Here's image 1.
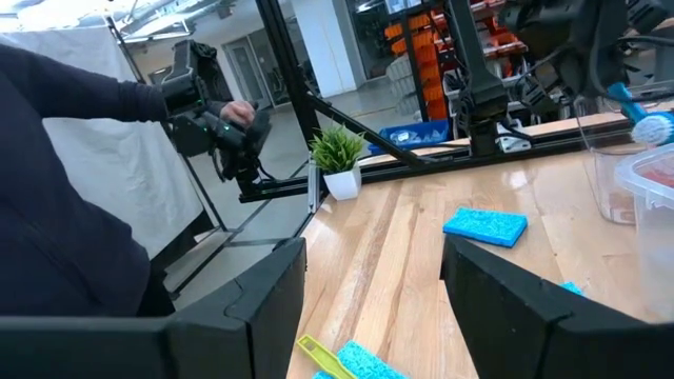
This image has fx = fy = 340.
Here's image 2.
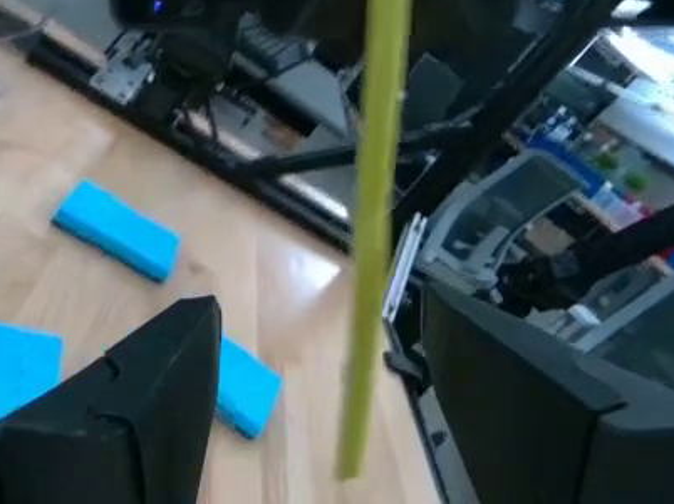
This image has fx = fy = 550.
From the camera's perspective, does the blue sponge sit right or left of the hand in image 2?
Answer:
Left.
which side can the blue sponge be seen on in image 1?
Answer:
Right.
